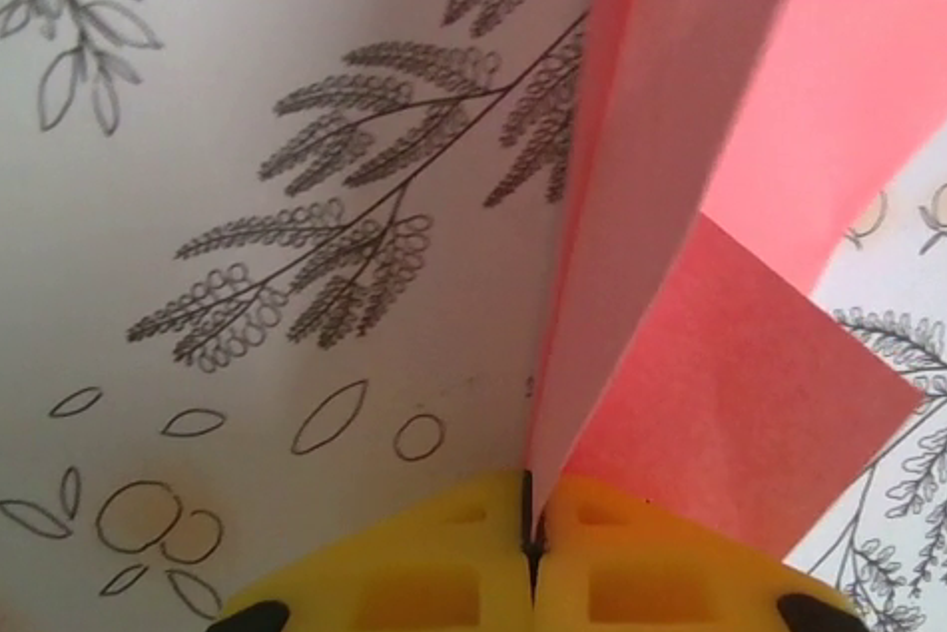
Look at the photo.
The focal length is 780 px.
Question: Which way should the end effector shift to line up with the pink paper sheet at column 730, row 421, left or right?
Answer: Right

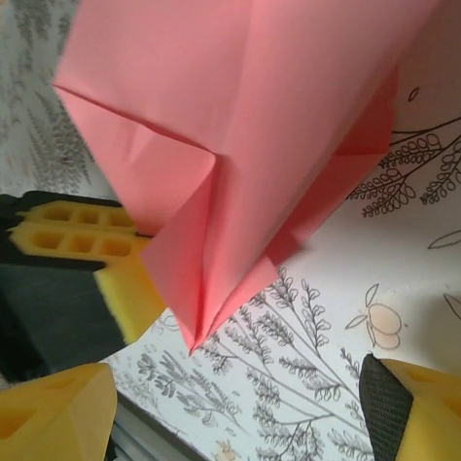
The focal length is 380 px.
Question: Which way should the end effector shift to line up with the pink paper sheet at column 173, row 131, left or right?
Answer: Left

